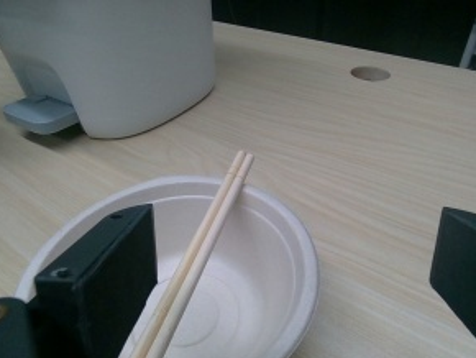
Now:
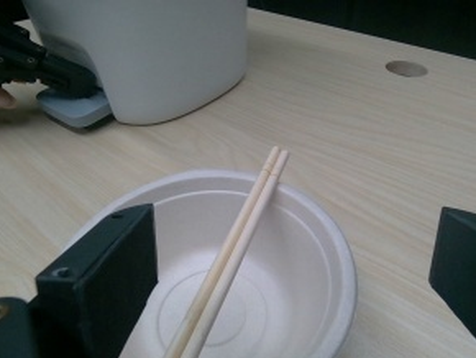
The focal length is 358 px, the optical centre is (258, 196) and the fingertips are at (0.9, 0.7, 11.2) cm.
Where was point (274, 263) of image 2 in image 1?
[244, 262]
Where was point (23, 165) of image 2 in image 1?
out of view
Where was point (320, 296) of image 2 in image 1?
[286, 288]
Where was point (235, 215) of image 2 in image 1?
[202, 218]
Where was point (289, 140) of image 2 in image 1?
[258, 146]
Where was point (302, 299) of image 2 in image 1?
[271, 294]
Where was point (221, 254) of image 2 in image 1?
[187, 254]
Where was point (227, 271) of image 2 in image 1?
[193, 270]
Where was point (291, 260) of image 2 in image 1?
[259, 257]
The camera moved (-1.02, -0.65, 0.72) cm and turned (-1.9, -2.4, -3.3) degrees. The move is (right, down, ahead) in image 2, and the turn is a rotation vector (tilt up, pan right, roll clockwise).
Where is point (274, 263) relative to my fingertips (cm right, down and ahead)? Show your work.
Match in image 1: (244, 262)
Lens distortion: small
Without the rotation = (244, 262) rotated by (1.9, 2.4, 3.3) degrees = (256, 249)
Shift in x = 256 - 274 = -18 px
Pixels from centre = 256 - 258 = -2 px
Depth = (focal length × move right - pixels from centre × move ahead) / shift = (358 × (-1.02) - (-2) × 0.72) / (-18) = (-365.16 - (-1.44)) / (-18) = -363.72 / (-18) = 20.2 cm
Right of the camera = (x - centre x) × depth / focal length = (274 - 258) × 20.2 / 358 = 0.9 cm
Down from the camera = (y - centre y) × depth / focal length = (263 - 196) × 20.2 / 358 = 3.8 cm
From the fingertips = (right, down, depth) - fingertips = (0.9, 3.8, 20.2) - (0.9, 0.7, 11.2) = (0.0, 3.1, 9.0) cm
Between the fingers? no
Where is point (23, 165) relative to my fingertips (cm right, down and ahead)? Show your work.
Match in image 1: out of view, so can't triangulate
Depth by eye ≈ 28.4 cm
Right of the camera ≈ -18.8 cm
Down from the camera ≈ -2.5 cm
From the fingertips = (right, down, depth) - fingertips = (-18.8, -2.5, 28.4) - (0.9, 0.7, 11.2) = (-19.7, -3.2, 17.2) cm
Between the fingers? no
